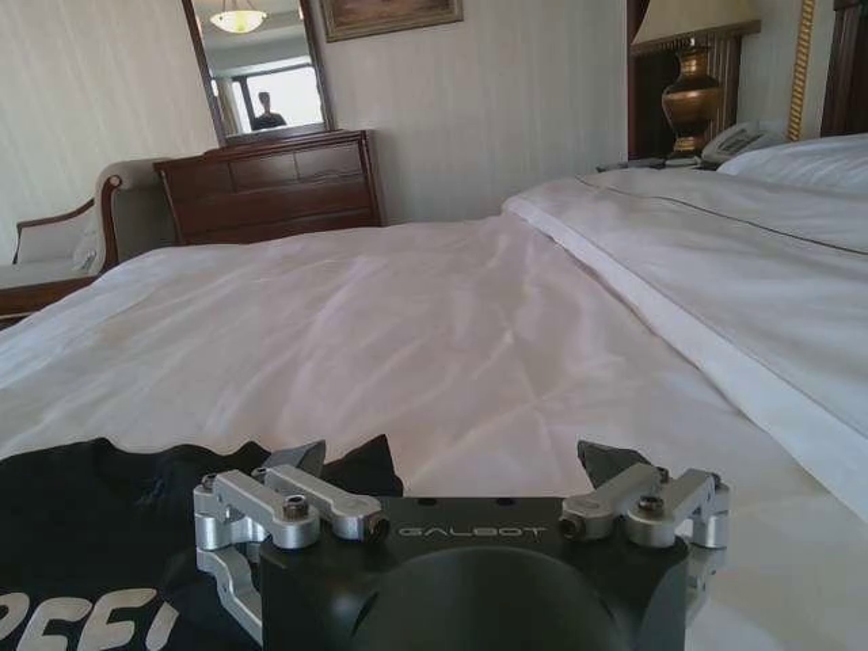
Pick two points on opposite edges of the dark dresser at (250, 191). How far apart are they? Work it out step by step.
True size ≈ 112.1 cm
Edges: (170, 202), (374, 176)
Apparent size = √((374 - 170)² + (202 - 176)²) = 206 px
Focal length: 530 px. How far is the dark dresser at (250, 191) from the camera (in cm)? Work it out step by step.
Distance = focal length · true size / apparent size = 530 · 112.1 / 206 = 288.4 cm
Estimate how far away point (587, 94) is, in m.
3.139
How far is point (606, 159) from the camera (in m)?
3.254
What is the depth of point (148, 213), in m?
2.935
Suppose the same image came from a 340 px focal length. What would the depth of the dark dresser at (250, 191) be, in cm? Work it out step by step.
Distance = focal length · true size / apparent size = 340 · 112.1 / 206 = 185.0 cm
